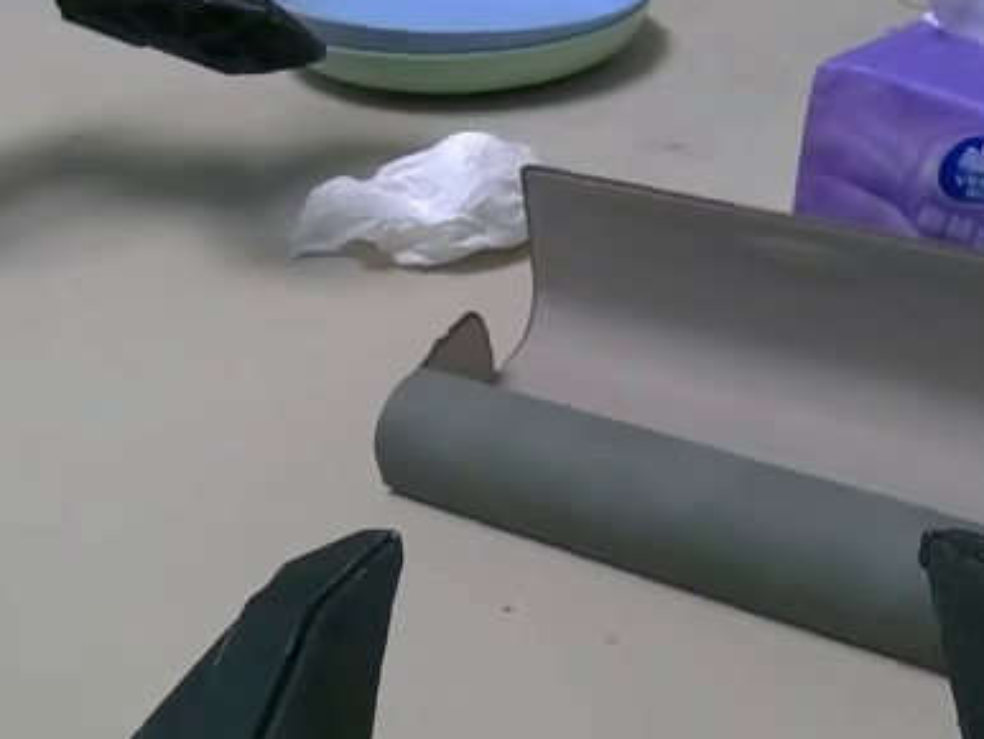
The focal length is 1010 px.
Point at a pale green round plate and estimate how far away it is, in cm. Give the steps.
Location: (516, 67)
Edges: (334, 80), (627, 42)
Size in the image = sqrt((627 - 334)**2 + (80 - 42)**2) = 295 px
Real size ~ 13.5 cm
Depth = focal length * real size / size in the image = 1010 * 13.5 / 295 = 46.2 cm
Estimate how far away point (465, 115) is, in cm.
43.6
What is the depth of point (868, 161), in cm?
31.2
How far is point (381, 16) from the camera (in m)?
0.51
